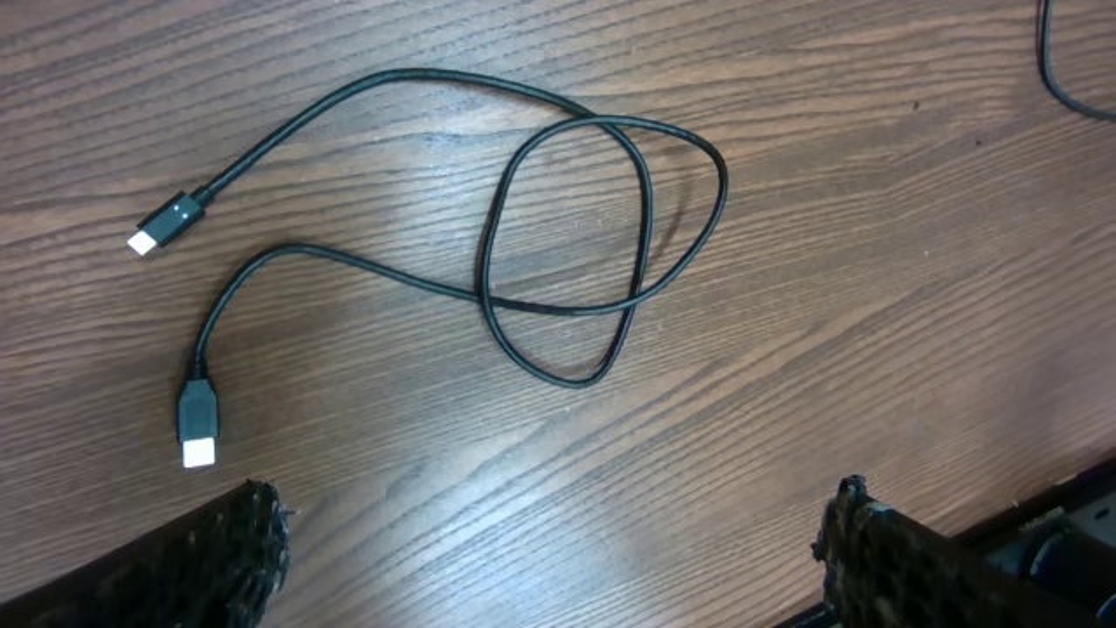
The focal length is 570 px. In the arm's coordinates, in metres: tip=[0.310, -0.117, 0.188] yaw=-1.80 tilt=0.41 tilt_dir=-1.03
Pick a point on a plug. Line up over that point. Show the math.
Plug: at (199, 428)
Spot straight below the gripper: (438, 316)
Error right in the image ~ -0.107 m
Error up in the image ~ -0.043 m
Image right, in the arm's axes = (cos(yaw), sin(yaw)) = (cos(-1.80), sin(-1.80)) = (-0.227, -0.974)
Image up, in the arm's axes = (-sin(yaw), cos(yaw)) = (0.974, -0.227)
Move = error right * image right + error up * image up = -0.107 * (-0.227, -0.974) + (-0.043) * (0.974, -0.227) = (-0.018, 0.114) m
Goal = tip + move = (0.310, -0.117) + (-0.018, 0.114) = (0.292, -0.003) m
Distance to move = sqrt((-0.018)**2 + 0.114**2) = 0.115 m
Lined up before moving (within 0.02 m)? 0.115 >= 0.02, so no
